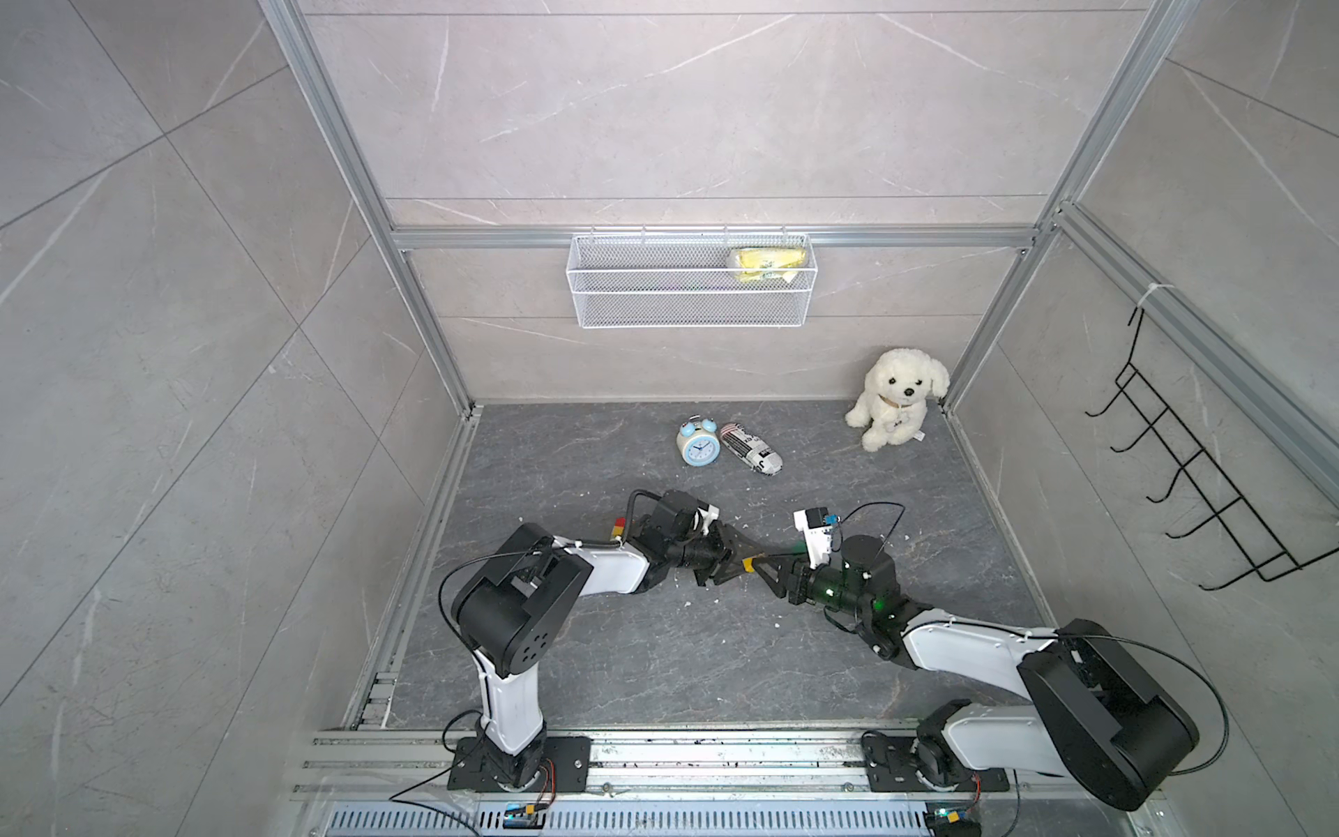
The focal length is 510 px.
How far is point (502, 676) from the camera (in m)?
0.501
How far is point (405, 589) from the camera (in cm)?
98.3
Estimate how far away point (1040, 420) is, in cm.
97.4
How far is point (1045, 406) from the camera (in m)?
0.976
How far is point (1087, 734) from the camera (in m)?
0.422
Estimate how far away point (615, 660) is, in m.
0.852
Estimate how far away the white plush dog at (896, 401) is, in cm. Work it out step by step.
Endpoints: (871, 451), (921, 351)
Real size ≈ 23.8 cm
Size in the image = √((921 − 871)² + (451 − 351)²) = 112 px
Distance = focal length × real size ÷ size in the image = 510 × 23.8 ÷ 112 = 108.4 cm
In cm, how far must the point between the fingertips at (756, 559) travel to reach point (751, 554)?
4.7
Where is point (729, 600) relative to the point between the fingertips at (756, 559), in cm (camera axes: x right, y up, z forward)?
-4.3, -8.3, 3.4
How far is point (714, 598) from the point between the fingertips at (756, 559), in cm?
11.2
